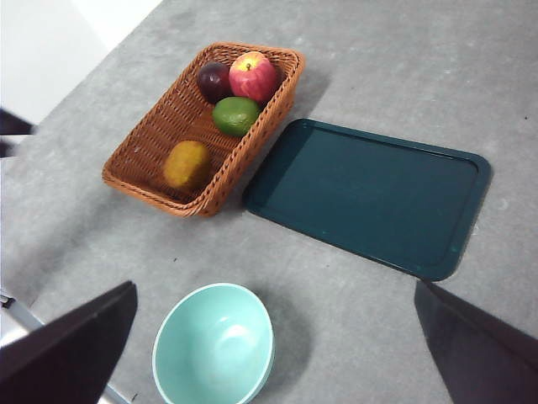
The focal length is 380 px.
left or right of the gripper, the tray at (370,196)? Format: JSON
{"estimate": "right"}

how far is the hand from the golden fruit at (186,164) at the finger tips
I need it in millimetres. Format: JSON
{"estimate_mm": 401}

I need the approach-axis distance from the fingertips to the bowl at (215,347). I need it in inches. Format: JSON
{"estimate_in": 8.4}

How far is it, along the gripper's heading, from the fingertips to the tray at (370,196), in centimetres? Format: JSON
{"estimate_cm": 31.5}

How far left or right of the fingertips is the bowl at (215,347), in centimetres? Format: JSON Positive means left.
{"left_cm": 6.3}

